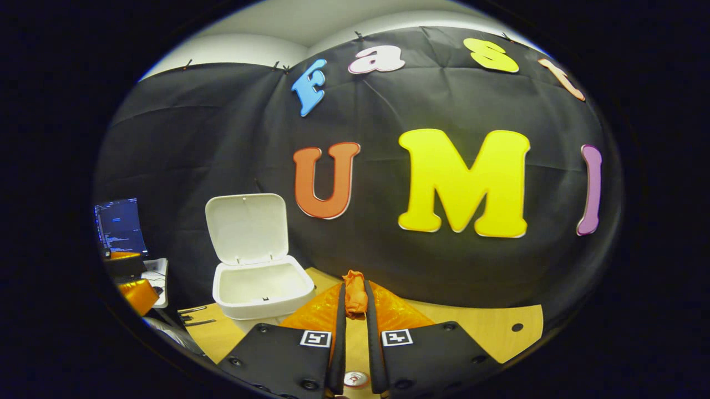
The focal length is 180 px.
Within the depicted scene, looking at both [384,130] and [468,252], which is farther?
[384,130]

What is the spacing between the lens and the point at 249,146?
752 millimetres

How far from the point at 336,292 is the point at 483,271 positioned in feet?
1.596

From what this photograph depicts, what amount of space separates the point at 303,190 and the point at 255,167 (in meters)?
0.379

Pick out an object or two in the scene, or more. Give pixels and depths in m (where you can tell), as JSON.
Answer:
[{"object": "pop can", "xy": [355, 379]}, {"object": "crumpled paper", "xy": [355, 300], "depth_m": 0.103}]

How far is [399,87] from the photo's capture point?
1.406 ft

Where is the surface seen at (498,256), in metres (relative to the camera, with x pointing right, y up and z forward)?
(0.391, -0.161, 0.346)

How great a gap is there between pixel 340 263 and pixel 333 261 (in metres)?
0.035

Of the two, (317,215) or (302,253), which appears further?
(302,253)

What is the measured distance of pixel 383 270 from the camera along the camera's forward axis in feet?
1.799

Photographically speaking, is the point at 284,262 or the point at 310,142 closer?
the point at 284,262

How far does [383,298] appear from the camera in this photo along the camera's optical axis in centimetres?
10.2

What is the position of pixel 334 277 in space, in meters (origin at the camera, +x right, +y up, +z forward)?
(-0.092, -0.367, 0.725)

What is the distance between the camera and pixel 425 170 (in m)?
0.439

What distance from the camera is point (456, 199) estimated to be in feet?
1.322

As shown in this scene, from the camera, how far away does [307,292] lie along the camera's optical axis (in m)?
0.281

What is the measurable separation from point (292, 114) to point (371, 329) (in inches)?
33.65

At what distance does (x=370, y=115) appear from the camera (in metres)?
0.487
